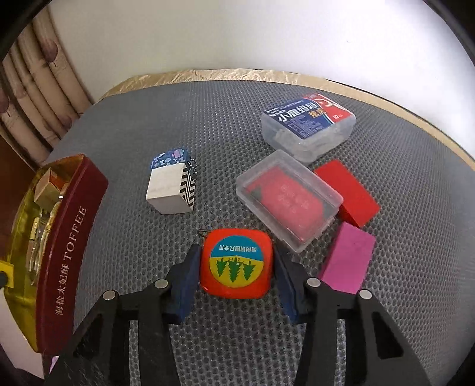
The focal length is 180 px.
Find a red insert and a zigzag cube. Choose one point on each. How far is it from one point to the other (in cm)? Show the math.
Red insert: pixel (288, 199), depth: about 11.9 cm
Zigzag cube: pixel (171, 190), depth: about 12.3 cm
Offset across the image: about 8.1 cm
Depth offset = 12.3 - 11.9 = 0.4 cm
Straight-line distance = sqrt(offset across the image^2 + depth offset^2) = sqrt(8.1^2 + 0.4^2) = 8.1 cm
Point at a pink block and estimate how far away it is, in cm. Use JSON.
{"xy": [347, 258], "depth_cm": 9.6}
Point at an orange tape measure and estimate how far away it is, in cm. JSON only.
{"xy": [236, 264], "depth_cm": 9.8}
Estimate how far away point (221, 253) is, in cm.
10.3
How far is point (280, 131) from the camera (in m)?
0.147
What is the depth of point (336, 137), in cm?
14.3
